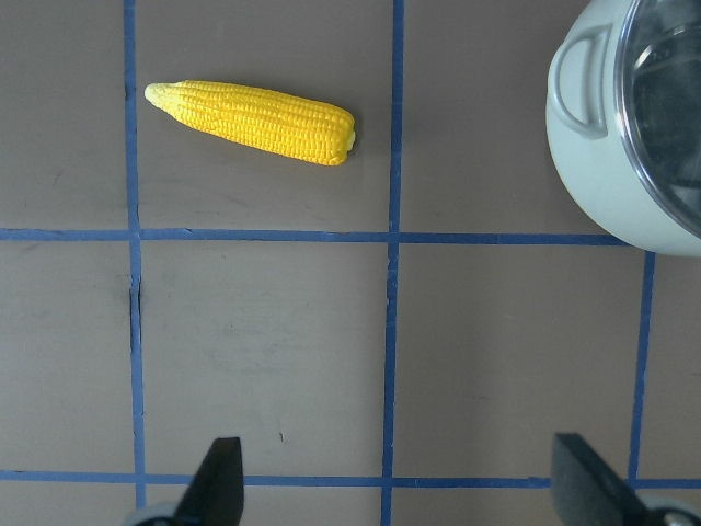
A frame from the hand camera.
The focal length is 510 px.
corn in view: Y
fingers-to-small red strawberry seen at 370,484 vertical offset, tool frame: no small red strawberry visible
